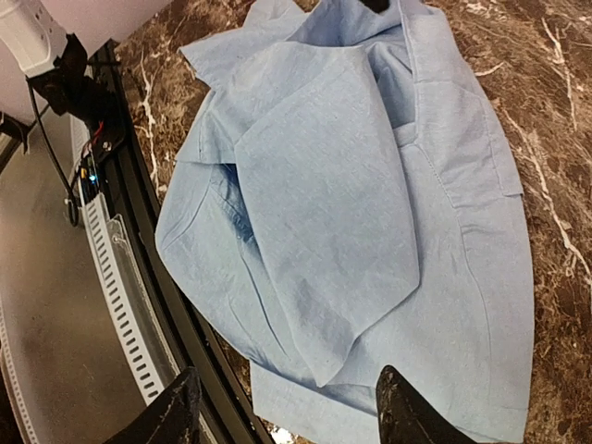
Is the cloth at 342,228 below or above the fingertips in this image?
above
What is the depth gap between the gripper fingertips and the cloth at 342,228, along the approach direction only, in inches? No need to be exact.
approximately 6 inches
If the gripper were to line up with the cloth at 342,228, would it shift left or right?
right
